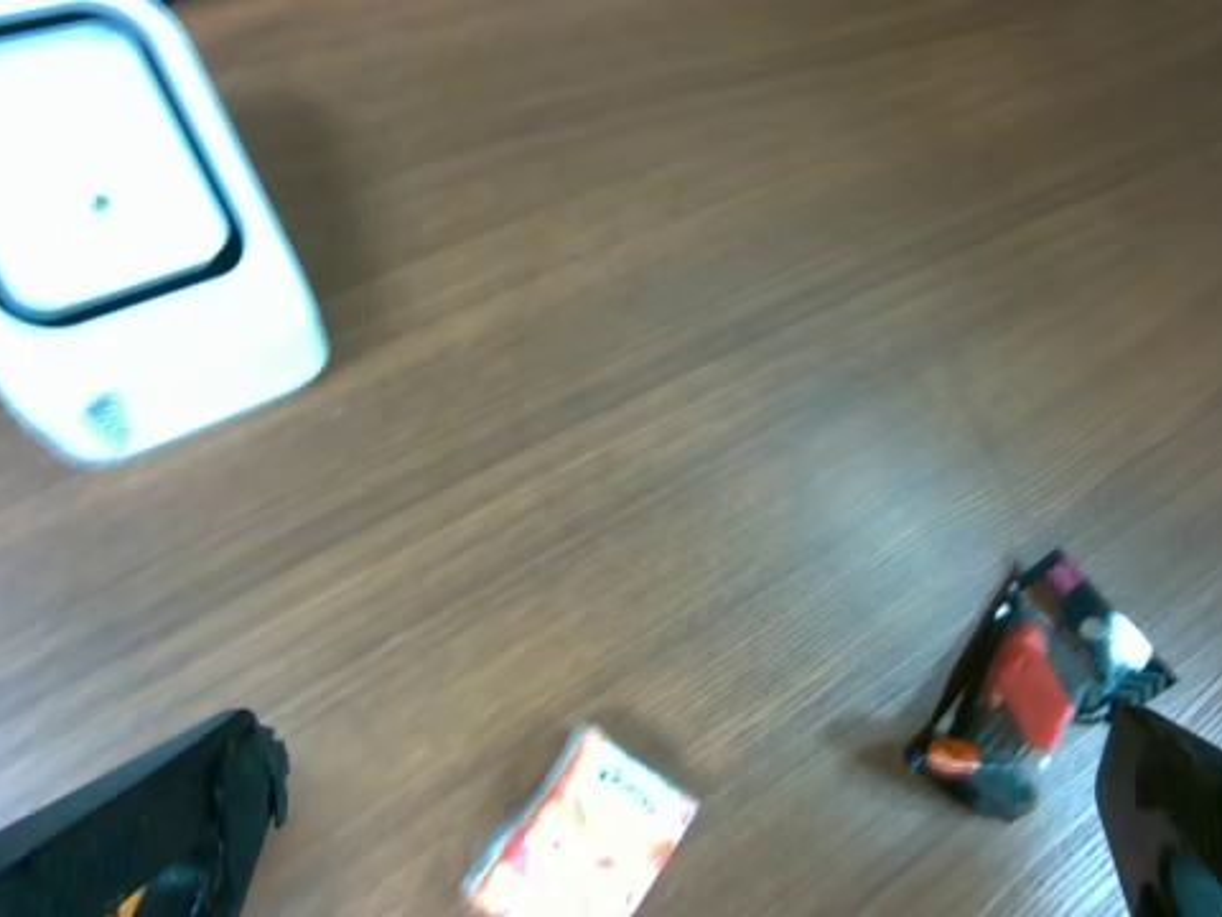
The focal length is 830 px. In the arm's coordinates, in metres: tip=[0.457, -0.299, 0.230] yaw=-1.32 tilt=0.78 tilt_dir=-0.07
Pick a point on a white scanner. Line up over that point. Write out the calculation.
White scanner: at (72, 199)
Going straight down, the gripper lands at: (497, 708)
Offset right in the picture ≈ -0.141 m
Offset up in the picture ≈ 0.143 m
Picture right, in the arm's axes = (cos(yaw), sin(yaw)) = (cos(-1.32), sin(-1.32)) = (0.248, -0.969)
Picture up, in the arm's axes = (-sin(yaw), cos(yaw)) = (0.969, 0.248)
Move = offset right * picture right + offset up * picture up = -0.141 * (0.248, -0.969) + 0.143 * (0.969, 0.248) = (0.104, 0.172) m
Target = tip + move = (0.457, -0.299) + (0.104, 0.172) = (0.561, -0.127) m
Length of the move = sqrt(0.104^2 + 0.172^2) = 0.201 m
Lined up before moving (within 0.02 m)? 0.201 >= 0.02, so no
